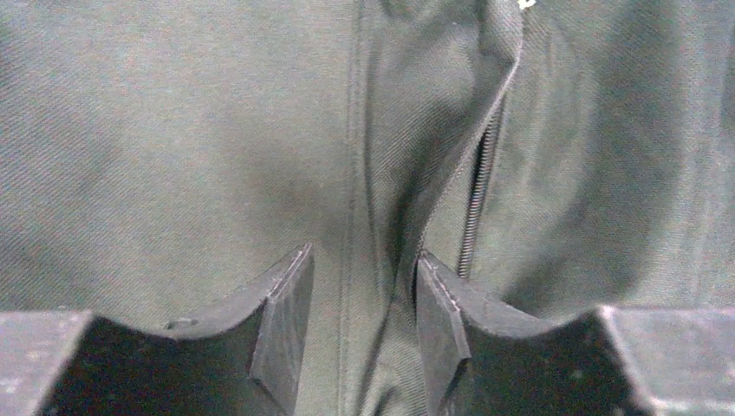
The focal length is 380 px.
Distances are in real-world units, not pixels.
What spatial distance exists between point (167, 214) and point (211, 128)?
0.04 m

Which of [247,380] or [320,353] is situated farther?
[320,353]

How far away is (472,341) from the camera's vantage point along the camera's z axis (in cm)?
6.3

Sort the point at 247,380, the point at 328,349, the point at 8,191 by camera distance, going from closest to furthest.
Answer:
1. the point at 247,380
2. the point at 8,191
3. the point at 328,349

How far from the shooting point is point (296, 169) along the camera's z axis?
160 mm

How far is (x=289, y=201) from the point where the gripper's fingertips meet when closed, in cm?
3.9

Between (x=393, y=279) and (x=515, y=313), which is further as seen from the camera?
(x=393, y=279)

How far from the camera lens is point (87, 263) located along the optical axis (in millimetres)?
145

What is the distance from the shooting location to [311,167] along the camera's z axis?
0.16 meters

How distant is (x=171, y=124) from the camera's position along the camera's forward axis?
0.14 m

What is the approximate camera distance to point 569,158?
0.15 m

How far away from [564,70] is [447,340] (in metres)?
0.12

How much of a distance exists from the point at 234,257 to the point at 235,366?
0.10 metres

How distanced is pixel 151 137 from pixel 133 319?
0.08 m

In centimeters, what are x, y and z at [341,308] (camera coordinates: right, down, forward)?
(-1.2, 4.6, 17.3)

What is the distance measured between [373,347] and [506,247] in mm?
75

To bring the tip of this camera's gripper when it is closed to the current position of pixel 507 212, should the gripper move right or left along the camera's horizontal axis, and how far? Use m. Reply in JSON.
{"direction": "right", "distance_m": 0.059}

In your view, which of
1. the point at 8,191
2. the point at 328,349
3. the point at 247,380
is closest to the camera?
the point at 247,380

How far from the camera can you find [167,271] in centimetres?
15.7

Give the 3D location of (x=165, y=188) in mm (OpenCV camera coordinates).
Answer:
(-81, -8, 148)

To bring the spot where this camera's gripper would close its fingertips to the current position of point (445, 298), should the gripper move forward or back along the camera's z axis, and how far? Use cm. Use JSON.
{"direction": "back", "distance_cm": 6.0}

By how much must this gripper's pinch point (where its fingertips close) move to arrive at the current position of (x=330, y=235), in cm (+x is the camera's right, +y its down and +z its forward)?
(-1.3, -0.6, 1.8)

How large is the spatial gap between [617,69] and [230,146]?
0.15 meters

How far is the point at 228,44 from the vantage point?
0.14 meters

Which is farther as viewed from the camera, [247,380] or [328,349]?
[328,349]

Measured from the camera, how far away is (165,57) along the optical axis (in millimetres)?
137

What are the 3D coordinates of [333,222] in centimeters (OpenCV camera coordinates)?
(-1.5, 0.6, 16.6)
